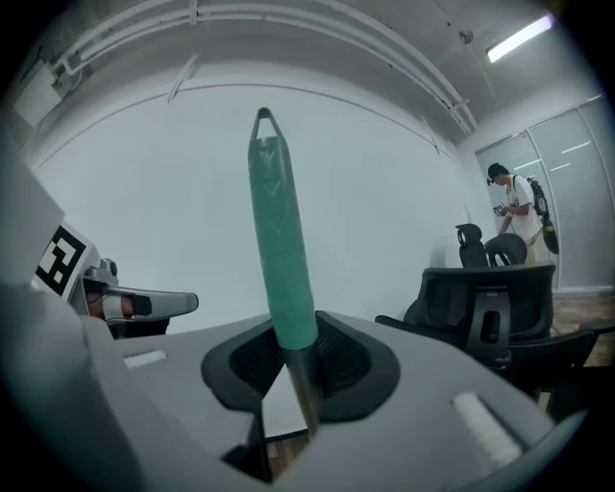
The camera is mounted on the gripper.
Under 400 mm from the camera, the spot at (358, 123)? Nope.
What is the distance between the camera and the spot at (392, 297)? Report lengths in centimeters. 73.0 cm.
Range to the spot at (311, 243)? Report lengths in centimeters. 61.9 cm.
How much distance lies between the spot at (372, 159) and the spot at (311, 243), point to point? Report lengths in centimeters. 66.8 cm.
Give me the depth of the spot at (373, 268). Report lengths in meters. 0.706 m.
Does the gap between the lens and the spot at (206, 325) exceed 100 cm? Nope.
